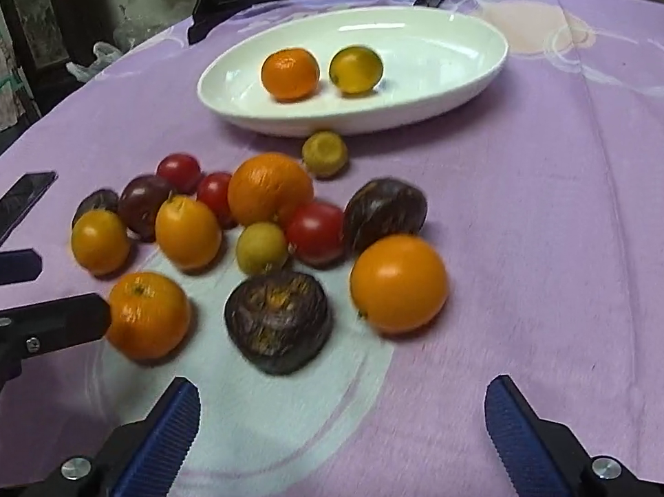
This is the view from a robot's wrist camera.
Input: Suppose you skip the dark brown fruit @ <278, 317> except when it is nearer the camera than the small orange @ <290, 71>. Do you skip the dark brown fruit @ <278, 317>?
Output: No.
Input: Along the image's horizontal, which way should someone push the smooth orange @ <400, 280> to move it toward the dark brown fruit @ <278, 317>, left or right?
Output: Left.
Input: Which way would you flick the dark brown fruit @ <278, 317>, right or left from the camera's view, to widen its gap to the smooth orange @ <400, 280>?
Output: Left.
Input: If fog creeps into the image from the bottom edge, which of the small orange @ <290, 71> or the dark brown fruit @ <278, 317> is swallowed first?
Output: The dark brown fruit.
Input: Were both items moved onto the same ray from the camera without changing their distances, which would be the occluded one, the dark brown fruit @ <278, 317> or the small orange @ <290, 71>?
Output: The small orange.
